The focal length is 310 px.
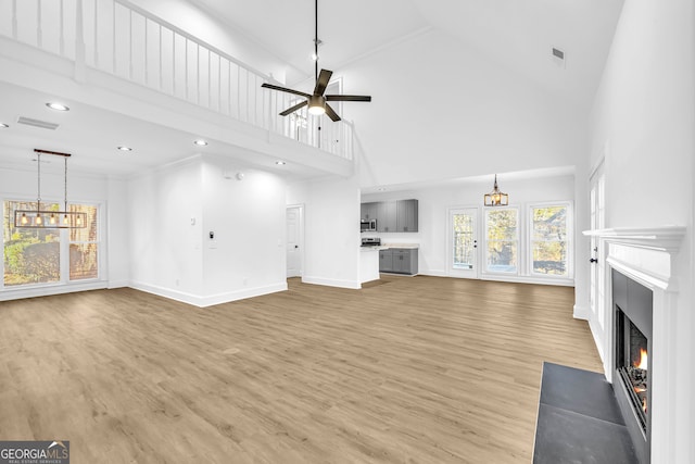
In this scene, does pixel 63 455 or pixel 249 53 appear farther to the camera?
pixel 249 53

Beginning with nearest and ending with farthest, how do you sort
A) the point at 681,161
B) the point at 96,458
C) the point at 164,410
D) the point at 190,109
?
the point at 681,161 → the point at 96,458 → the point at 164,410 → the point at 190,109

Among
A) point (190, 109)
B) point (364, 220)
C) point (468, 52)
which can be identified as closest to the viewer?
point (190, 109)

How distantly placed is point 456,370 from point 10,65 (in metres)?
4.76

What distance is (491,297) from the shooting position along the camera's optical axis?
5.90 m

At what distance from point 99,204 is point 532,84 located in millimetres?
9039

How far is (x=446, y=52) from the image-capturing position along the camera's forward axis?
19.3ft

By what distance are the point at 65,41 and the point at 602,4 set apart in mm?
6561

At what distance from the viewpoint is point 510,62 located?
15.5 ft

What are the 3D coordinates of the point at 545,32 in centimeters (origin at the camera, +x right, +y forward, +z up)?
(199, 308, 201)

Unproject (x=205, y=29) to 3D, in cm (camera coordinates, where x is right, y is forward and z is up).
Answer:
(-274, 592, 390)

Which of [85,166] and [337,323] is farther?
[85,166]

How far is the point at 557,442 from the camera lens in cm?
184

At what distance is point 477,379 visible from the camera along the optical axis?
2578 mm

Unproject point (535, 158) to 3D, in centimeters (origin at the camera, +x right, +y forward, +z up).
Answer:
(310, 504, 121)

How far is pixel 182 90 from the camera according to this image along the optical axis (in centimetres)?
568

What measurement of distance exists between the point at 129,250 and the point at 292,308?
4.68 m

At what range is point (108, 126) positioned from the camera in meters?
3.72

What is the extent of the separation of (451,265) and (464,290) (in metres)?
2.10

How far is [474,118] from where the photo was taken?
5.60m

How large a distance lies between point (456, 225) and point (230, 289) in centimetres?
612

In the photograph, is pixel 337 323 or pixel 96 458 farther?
pixel 337 323

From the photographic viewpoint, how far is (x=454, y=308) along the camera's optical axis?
5.09 m
